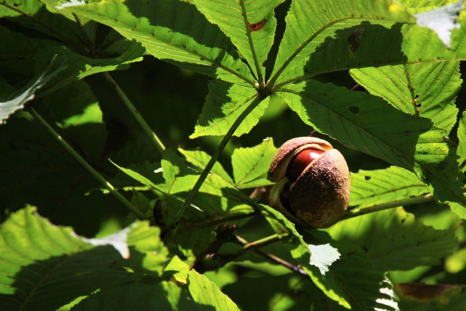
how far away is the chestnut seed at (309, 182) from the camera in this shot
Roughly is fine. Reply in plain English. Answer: From where the picture was taken, the chestnut seed at (309, 182) is about 15 in away.
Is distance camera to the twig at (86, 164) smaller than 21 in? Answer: Yes
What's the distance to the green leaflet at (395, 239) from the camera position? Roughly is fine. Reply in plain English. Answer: The distance between the lens and the green leaflet at (395, 239) is 17 in.
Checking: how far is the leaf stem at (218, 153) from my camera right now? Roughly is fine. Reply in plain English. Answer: From the viewpoint of this photo, the leaf stem at (218, 153) is 13 in away.
